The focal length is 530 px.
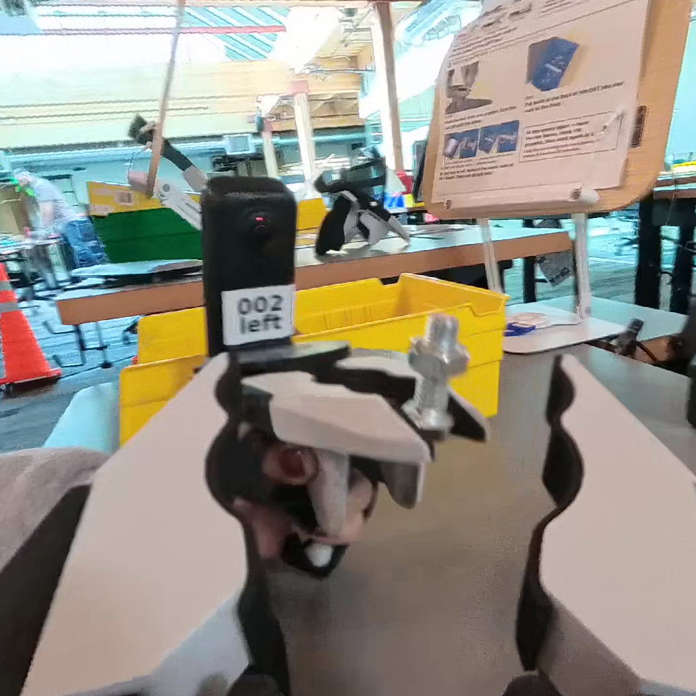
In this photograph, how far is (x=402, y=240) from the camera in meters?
0.996

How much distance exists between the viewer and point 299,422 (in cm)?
17.9

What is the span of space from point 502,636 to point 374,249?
734 mm

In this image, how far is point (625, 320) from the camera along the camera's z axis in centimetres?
68.9

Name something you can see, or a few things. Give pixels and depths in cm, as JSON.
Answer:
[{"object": "bolt", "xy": [432, 394], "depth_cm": 15.9}, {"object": "stand", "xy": [553, 74], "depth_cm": 62.7}]

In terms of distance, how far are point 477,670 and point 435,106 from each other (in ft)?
2.442

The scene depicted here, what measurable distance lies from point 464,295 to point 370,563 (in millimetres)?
268

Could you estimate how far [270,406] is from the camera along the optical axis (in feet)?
0.618

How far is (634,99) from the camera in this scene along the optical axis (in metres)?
0.553

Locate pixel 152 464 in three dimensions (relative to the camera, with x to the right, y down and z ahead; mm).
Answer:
(-34, 21, 96)

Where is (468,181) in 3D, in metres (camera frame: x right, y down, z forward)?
(0.165, -0.220, 0.729)

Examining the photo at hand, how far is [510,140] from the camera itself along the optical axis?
674mm

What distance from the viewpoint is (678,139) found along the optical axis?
4.199 meters

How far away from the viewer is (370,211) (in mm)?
909
